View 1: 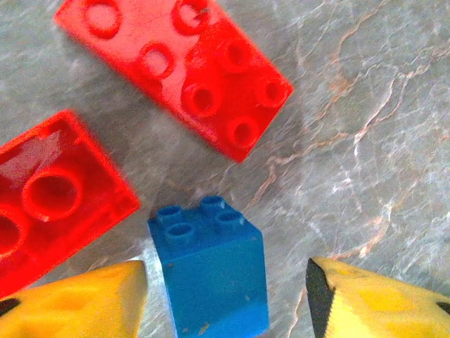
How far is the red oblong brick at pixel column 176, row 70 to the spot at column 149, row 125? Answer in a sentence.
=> Going straight from the red oblong brick at pixel column 176, row 70 to the spot at column 149, row 125 covers 1.0 in.
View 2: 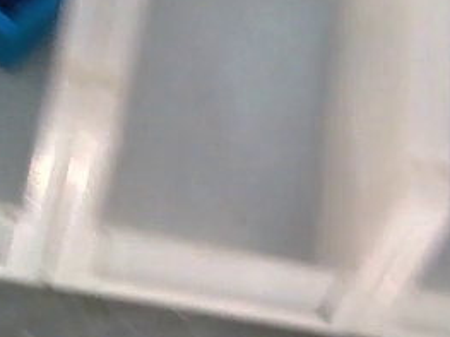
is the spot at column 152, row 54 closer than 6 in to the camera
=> Nope
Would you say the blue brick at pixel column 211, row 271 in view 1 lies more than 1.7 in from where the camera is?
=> Yep
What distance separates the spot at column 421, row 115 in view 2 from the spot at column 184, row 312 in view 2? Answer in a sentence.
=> The estimated distance from the spot at column 184, row 312 in view 2 to the spot at column 421, row 115 in view 2 is 4.8 in.
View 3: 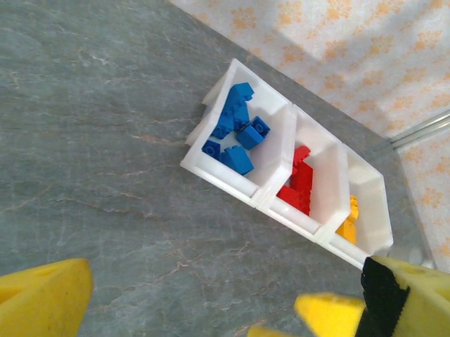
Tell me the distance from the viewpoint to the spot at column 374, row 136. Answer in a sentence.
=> The depth of the spot at column 374, row 136 is 31.2 in.
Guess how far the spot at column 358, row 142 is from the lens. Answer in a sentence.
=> The distance between the camera and the spot at column 358, row 142 comes out to 28.2 in.
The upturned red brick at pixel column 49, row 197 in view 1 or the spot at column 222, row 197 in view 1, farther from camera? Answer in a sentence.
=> Of the upturned red brick at pixel column 49, row 197 in view 1 and the spot at column 222, row 197 in view 1, the one with the larger depth is the spot at column 222, row 197 in view 1.
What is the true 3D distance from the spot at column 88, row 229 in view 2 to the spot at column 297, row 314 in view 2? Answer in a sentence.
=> The 3D distance between the spot at column 88, row 229 in view 2 and the spot at column 297, row 314 in view 2 comes to 3.4 in.
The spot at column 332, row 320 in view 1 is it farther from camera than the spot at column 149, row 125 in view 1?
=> Nope
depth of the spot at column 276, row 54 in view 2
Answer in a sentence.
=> The spot at column 276, row 54 in view 2 has a depth from the camera of 12.8 in.
